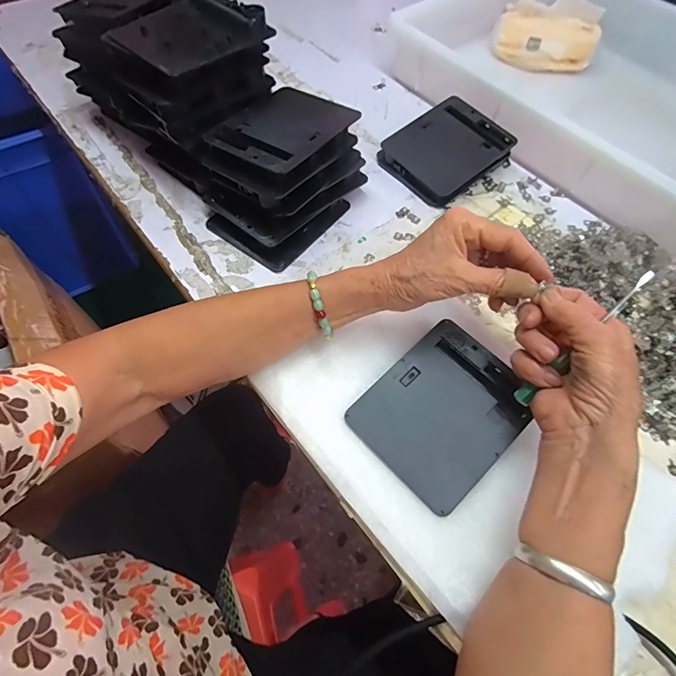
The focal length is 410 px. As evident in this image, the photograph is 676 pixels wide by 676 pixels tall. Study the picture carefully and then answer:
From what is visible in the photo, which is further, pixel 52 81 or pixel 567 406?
pixel 52 81

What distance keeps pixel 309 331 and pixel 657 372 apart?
1.059ft

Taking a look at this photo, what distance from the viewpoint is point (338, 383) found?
0.36m

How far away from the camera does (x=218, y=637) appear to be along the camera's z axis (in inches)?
15.03

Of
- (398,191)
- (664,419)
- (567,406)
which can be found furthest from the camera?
(398,191)

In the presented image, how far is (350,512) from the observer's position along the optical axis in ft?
1.05

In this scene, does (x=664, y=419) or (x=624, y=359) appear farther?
(x=664, y=419)

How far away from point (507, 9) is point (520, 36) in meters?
0.06

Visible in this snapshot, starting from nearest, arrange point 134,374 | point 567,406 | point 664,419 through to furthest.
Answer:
point 567,406, point 134,374, point 664,419

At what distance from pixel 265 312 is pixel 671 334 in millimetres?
387

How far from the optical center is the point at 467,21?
0.62m

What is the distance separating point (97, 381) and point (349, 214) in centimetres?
31.7

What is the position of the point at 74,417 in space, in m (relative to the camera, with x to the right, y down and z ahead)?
(-0.168, 0.050, 0.260)

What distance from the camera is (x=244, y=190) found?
411 mm

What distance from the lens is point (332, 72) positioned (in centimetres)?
62.9

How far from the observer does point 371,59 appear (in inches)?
25.92

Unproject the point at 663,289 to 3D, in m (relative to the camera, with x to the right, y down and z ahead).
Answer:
(0.343, -0.051, 0.430)

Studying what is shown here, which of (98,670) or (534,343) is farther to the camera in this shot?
(534,343)

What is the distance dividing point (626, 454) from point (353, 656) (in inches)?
14.94

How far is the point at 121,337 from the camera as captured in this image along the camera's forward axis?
0.32m

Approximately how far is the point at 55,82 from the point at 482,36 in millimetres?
655

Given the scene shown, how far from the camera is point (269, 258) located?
43.6 cm

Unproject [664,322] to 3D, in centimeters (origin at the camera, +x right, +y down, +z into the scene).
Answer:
(32.4, -1.6, 40.4)
